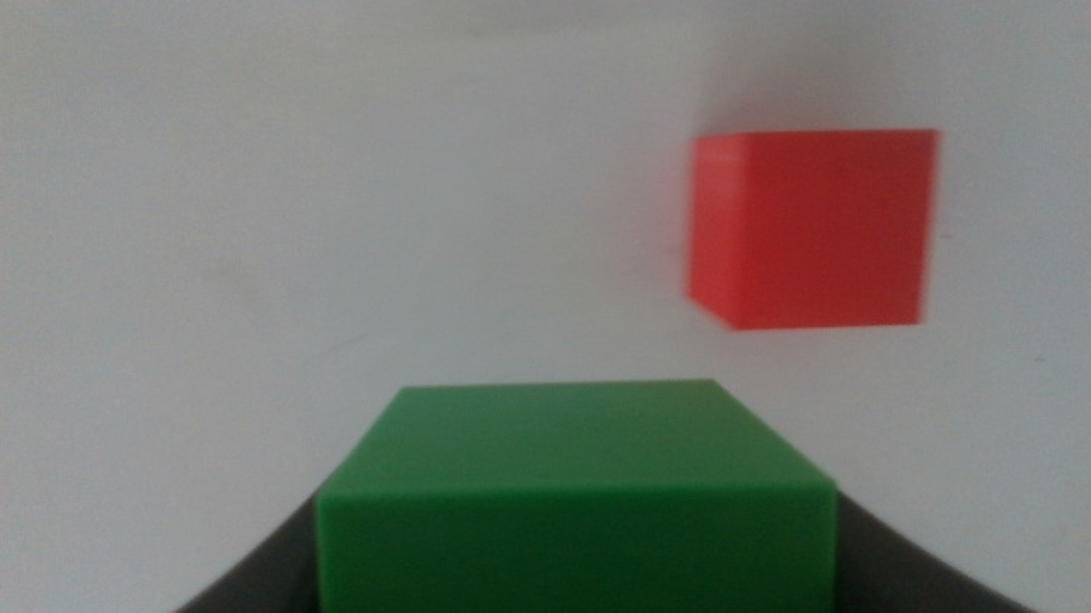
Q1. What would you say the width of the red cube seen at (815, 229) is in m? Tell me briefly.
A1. Looks like 0.062 m.

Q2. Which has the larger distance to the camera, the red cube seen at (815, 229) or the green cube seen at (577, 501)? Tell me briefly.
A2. It's the red cube.

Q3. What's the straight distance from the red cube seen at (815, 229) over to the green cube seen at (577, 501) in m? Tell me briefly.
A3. Roughly 0.115 m.

